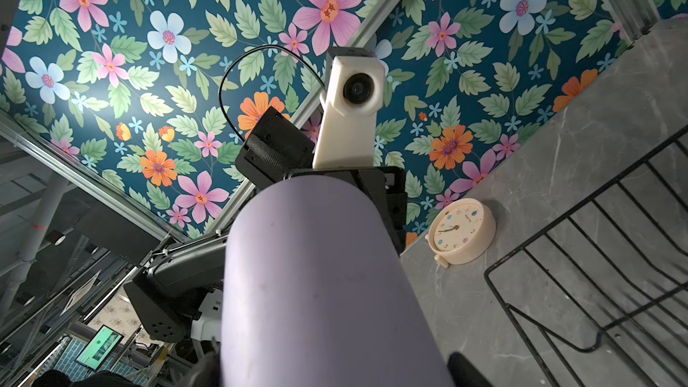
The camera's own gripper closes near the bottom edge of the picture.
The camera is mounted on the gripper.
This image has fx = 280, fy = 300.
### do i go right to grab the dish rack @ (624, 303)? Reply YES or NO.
YES.

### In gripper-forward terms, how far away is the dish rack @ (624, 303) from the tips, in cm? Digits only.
16.3

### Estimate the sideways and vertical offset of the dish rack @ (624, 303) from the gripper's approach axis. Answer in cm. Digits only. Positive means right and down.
[32.6, 13.9]

